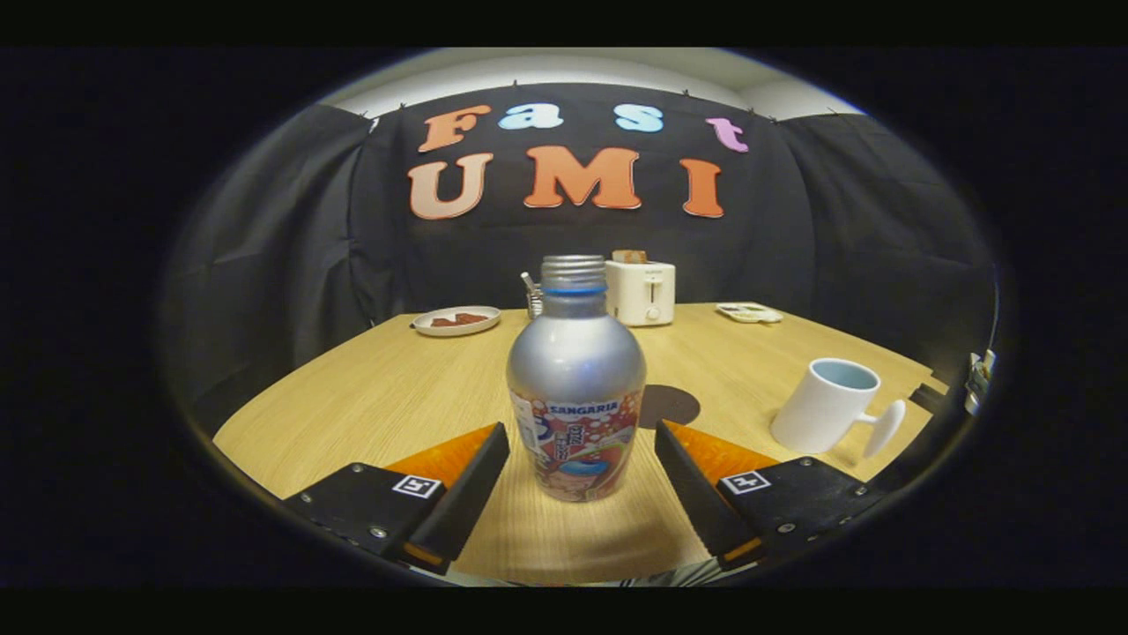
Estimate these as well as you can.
Before the grasp: does the bottle near x=575, y=388 fit within a 10 centimetres grip aperture? Yes or no?
Yes.
How far back from the lens is the bottle near x=575, y=388, in centimeters?
About 11 centimetres.
